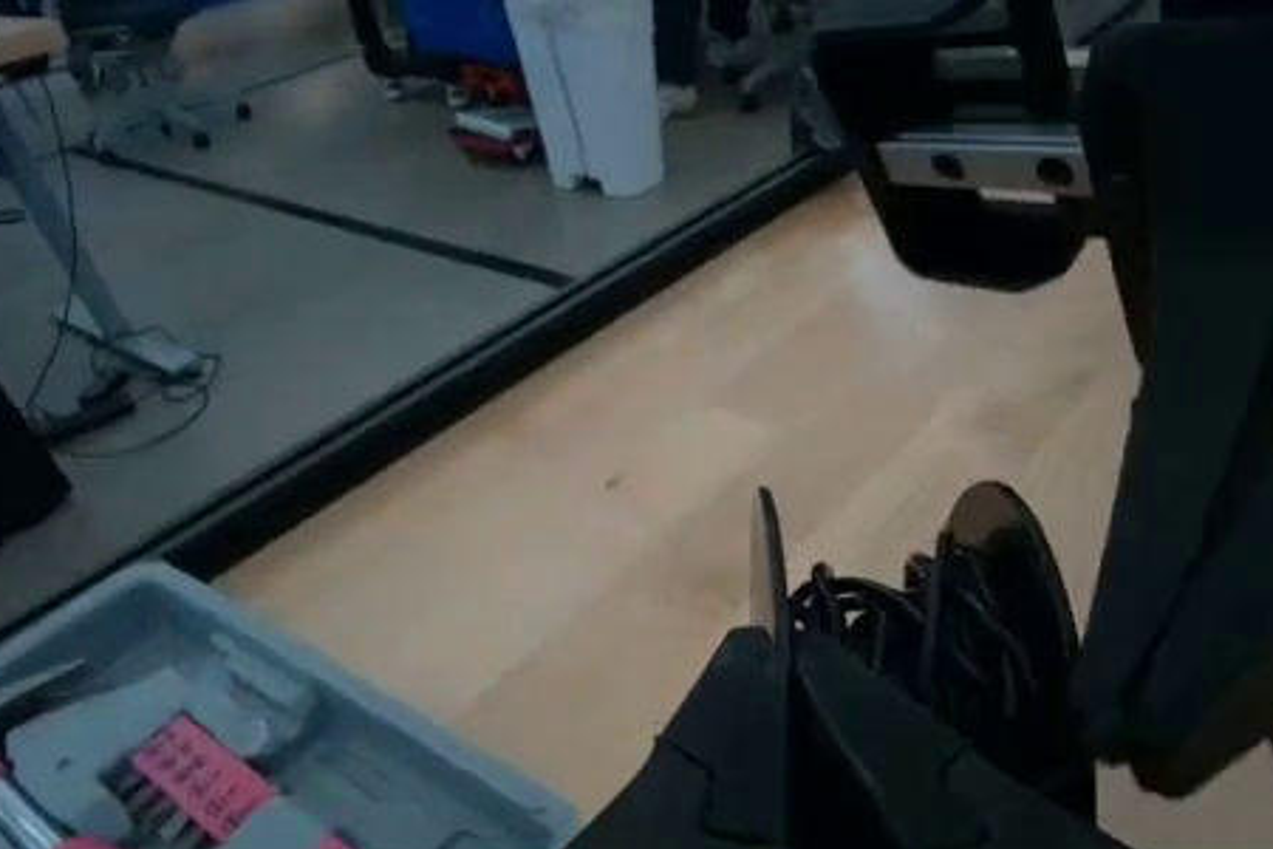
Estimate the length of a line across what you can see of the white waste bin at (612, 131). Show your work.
True span ≈ 37.6 cm
Edge pixels: (533, 100), (658, 95)
Span in the image = sqrt((658 - 533)^2 + (100 - 95)^2) = 125 px
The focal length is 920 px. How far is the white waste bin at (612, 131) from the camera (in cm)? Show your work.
Distance = focal length * true span / span in the image = 920 * 37.6 / 125 = 276.7 cm
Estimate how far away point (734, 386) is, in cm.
39.1
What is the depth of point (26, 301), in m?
2.641
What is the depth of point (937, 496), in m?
0.321
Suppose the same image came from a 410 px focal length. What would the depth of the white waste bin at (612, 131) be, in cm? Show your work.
Distance = focal length * true span / span in the image = 410 * 37.6 / 125 = 123.3 cm
